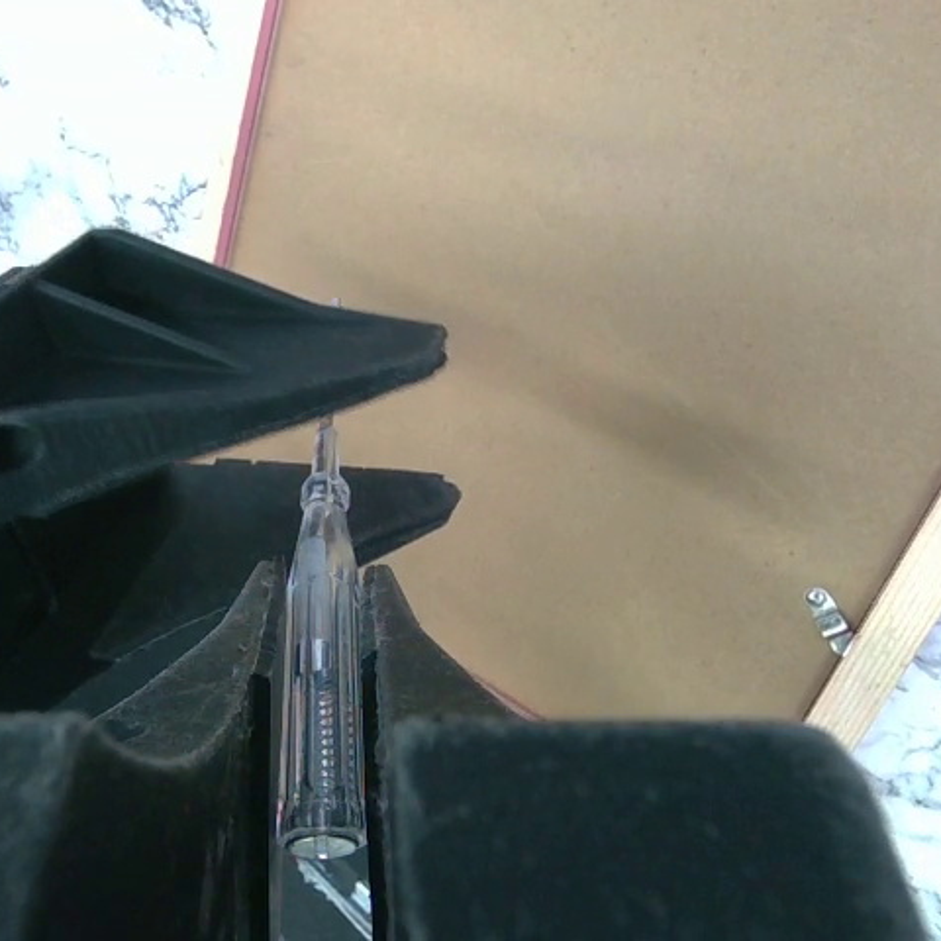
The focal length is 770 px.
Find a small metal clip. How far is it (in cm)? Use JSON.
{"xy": [836, 628], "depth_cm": 24.4}
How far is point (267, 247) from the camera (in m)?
0.366
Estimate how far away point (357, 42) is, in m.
0.319
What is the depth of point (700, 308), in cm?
25.6
